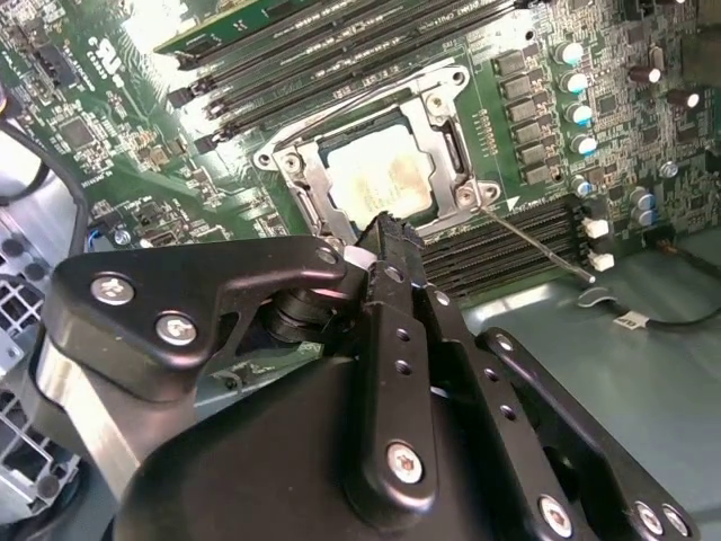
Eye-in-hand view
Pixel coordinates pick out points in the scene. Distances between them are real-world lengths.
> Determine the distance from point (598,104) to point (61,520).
About 13.4 in, straight-line.
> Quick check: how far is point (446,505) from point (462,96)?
~6.8 in
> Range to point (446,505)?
Point (446,505) sits about 2.6 in away.
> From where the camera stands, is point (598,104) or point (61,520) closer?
Point (598,104) is in front.
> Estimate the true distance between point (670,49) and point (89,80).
Around 9.7 in.
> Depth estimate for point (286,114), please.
I'd say 7.7 in.
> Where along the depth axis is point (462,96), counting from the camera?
The camera is 7.6 in from point (462,96).
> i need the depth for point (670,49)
About 7.2 in from the camera.
